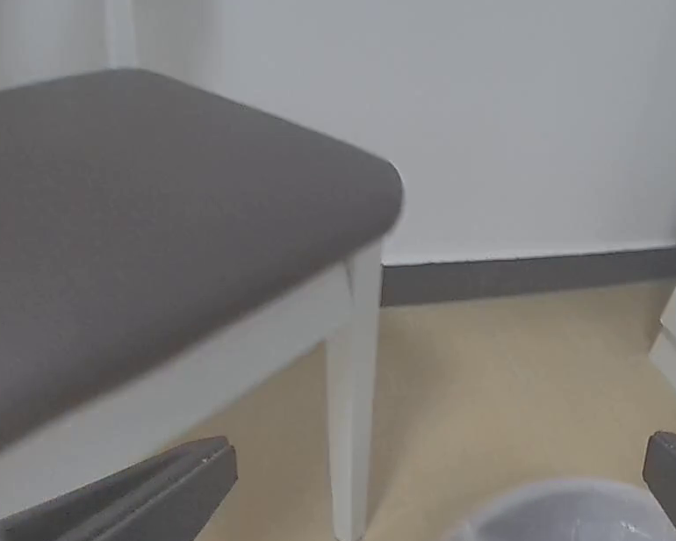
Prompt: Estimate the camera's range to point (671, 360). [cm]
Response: 62.8 cm

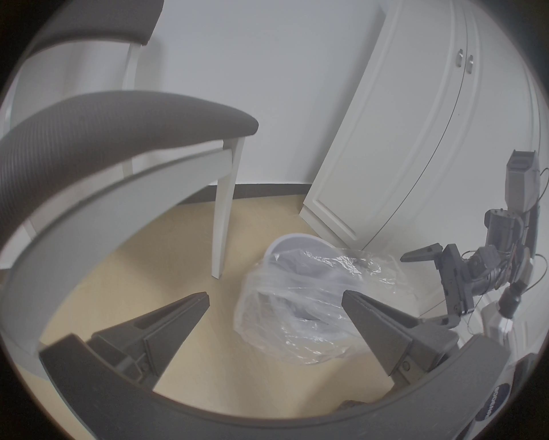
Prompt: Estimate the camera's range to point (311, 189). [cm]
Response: 76.1 cm

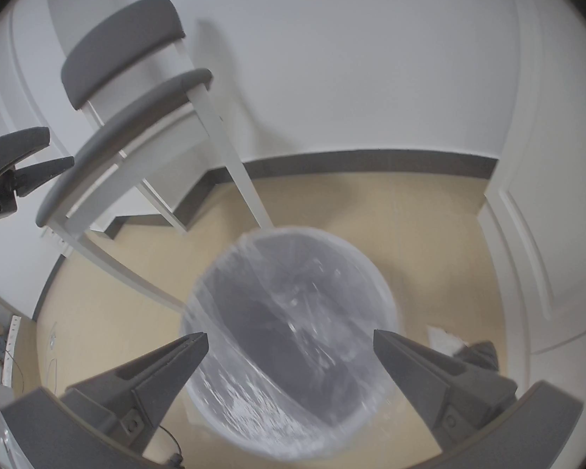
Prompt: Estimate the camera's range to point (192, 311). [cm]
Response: 19.0 cm

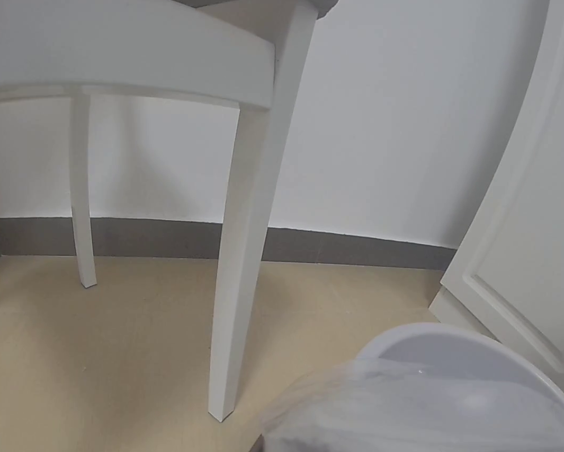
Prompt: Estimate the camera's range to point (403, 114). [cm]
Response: 63.0 cm

